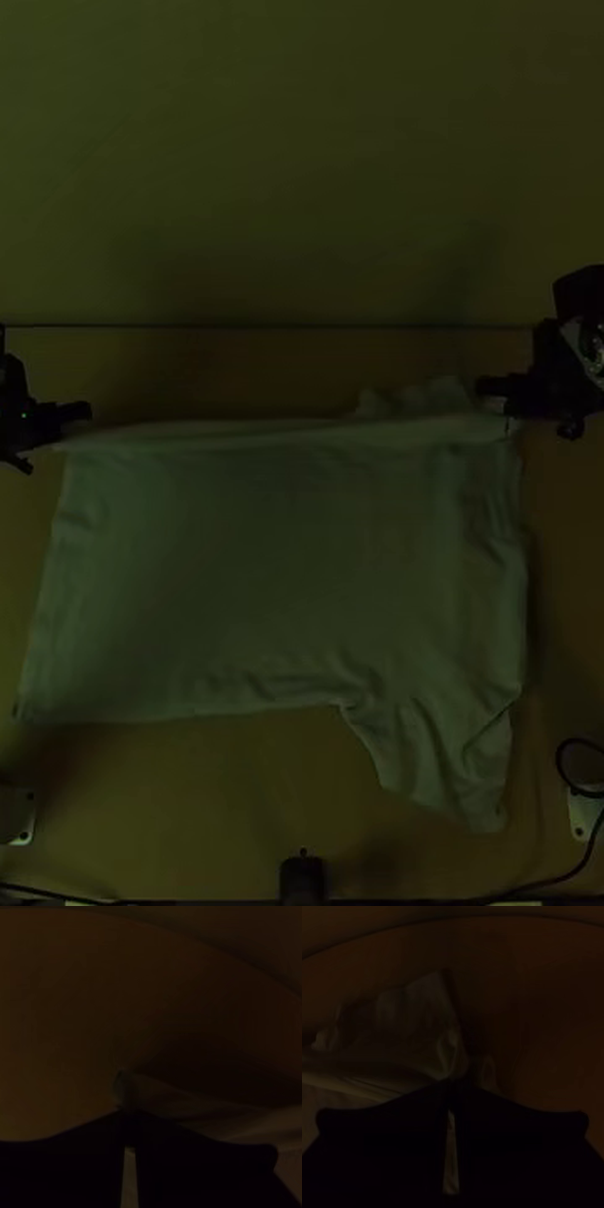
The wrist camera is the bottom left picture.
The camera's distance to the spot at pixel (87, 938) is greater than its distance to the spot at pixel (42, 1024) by 41mm.
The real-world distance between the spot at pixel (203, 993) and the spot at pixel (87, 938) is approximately 153mm.
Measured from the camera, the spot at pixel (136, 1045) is 188mm away.
